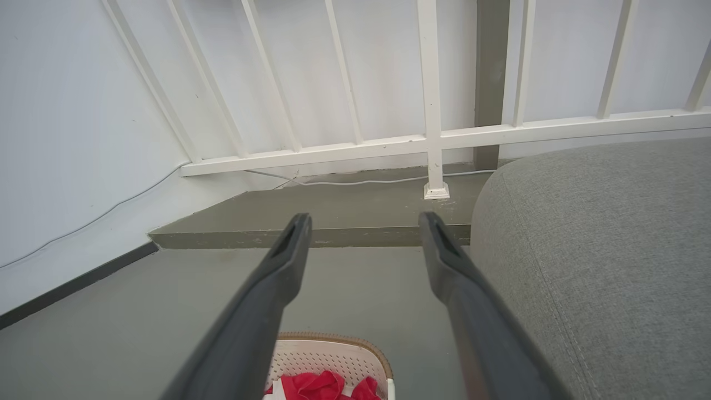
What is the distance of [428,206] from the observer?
0.76 m

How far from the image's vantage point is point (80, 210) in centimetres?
82.2

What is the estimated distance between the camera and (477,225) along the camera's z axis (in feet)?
1.44

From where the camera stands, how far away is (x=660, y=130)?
1.892 ft

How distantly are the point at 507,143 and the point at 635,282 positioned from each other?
535 millimetres

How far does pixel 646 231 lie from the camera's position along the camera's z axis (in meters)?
0.23

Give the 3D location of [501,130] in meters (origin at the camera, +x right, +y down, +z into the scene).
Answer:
(0.359, -0.168, 0.662)

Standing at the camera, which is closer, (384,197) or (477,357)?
(477,357)

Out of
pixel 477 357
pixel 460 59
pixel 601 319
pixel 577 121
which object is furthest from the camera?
pixel 460 59

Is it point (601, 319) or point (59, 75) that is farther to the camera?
point (59, 75)

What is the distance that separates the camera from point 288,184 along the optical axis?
3.481ft

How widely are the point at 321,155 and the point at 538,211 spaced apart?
591 mm

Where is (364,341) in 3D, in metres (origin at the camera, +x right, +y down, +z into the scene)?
(0.014, 0.219, 0.415)

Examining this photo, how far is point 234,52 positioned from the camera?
2.914 feet

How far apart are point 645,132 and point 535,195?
1.725ft

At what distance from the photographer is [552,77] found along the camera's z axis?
74.4cm

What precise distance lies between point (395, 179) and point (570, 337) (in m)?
0.74

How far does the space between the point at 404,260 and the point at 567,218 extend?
1.526 ft

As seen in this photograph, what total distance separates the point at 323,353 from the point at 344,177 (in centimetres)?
65.8

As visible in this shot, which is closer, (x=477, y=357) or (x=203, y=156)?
(x=477, y=357)

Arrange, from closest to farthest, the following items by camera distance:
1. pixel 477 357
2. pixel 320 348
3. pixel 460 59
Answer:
pixel 477 357 → pixel 320 348 → pixel 460 59

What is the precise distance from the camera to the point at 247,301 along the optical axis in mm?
70

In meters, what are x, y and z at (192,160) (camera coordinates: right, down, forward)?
(-0.555, -0.133, 0.916)
